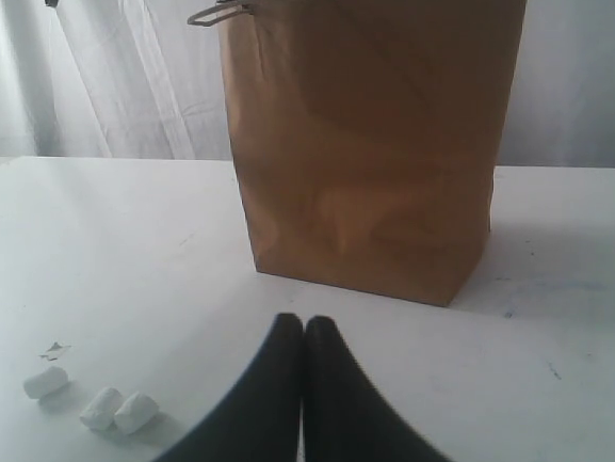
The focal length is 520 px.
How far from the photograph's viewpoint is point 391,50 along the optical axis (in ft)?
1.273

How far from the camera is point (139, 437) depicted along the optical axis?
39.9 centimetres

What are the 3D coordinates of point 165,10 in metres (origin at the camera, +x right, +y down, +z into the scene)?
(-0.271, -0.423, 1.000)

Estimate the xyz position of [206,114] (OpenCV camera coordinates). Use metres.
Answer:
(-0.209, -0.240, 1.079)

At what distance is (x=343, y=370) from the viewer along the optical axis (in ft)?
0.302

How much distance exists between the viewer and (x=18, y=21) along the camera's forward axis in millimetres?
1242

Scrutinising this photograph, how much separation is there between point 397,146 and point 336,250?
0.409ft

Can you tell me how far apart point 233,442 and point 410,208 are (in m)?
0.392

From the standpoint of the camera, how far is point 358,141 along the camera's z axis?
0.436 meters

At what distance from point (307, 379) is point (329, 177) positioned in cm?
38.1

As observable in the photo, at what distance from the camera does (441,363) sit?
40.9 cm

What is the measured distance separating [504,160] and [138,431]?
2.156 ft

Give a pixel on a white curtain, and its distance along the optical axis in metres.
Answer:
(94, 67), 1.188 metres

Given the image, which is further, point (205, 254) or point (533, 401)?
point (205, 254)

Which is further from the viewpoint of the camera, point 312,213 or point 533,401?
point 312,213

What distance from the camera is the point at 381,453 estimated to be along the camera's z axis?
6.9 cm

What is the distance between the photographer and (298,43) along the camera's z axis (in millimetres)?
418
